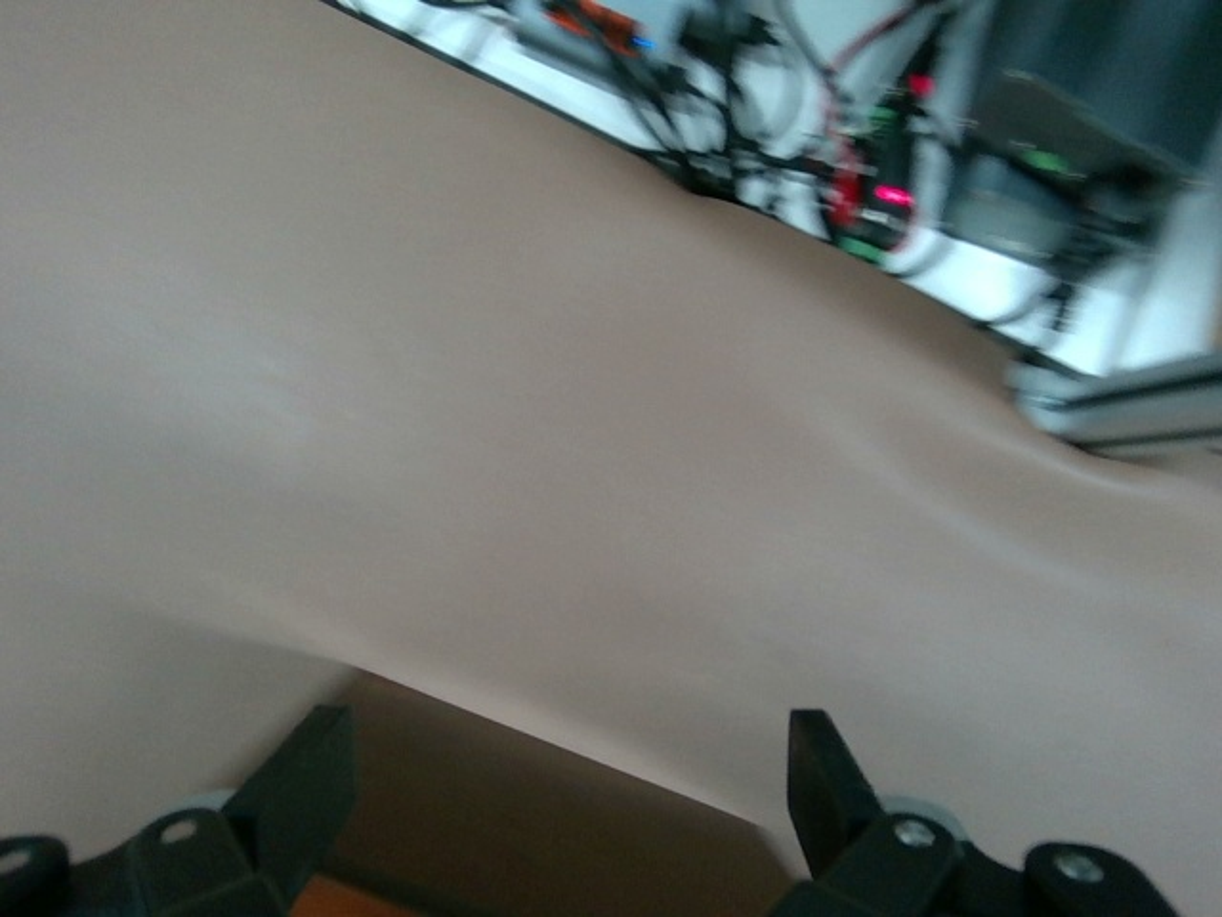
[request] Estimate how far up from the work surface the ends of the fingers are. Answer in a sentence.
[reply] The drop is 10.9 inches.
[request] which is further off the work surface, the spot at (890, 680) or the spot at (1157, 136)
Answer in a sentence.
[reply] The spot at (1157, 136) is higher.
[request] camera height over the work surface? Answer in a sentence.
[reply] It's 17.5 inches up.
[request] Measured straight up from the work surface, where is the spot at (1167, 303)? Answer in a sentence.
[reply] It's 0.7 inches up.
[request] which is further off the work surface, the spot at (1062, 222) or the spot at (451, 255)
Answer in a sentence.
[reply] It's the spot at (1062, 222).
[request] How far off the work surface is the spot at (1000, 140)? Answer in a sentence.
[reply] Its height is 1.5 inches.
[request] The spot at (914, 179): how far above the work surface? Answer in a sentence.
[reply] It's 0.7 inches up.
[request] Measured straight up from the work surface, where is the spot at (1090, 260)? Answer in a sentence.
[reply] It's 0.9 inches up.
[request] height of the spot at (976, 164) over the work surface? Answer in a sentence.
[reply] It's 1.1 inches up.
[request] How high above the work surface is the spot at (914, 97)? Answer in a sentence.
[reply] It's 0.7 inches up.
